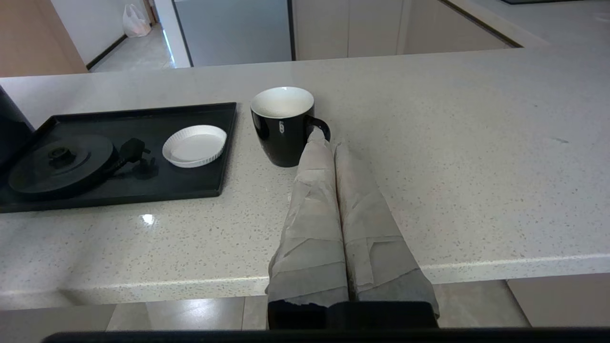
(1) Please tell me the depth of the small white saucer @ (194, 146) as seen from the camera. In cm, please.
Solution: 47.8 cm
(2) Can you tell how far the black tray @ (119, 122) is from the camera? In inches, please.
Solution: 21.1 in
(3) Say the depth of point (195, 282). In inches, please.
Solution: 12.8 in
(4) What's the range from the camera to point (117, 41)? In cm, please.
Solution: 353.0 cm
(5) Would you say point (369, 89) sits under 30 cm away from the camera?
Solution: nope
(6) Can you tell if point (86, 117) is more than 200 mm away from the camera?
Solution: yep
